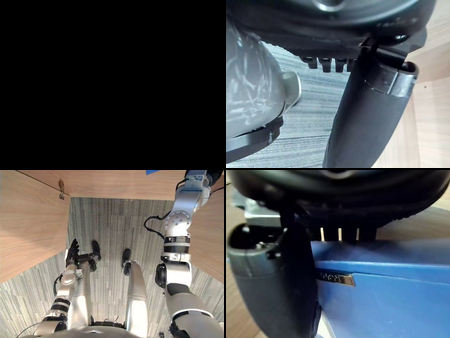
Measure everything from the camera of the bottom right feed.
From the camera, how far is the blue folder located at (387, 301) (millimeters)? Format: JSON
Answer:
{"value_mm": 71}
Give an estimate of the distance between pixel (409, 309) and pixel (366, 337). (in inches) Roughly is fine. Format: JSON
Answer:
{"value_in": 2}
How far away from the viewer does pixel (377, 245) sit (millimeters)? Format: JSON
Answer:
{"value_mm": 74}
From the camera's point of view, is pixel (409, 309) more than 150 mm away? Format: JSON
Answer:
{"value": false}
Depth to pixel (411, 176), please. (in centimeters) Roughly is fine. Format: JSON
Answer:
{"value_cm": 4}
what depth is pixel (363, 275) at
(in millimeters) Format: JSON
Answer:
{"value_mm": 68}
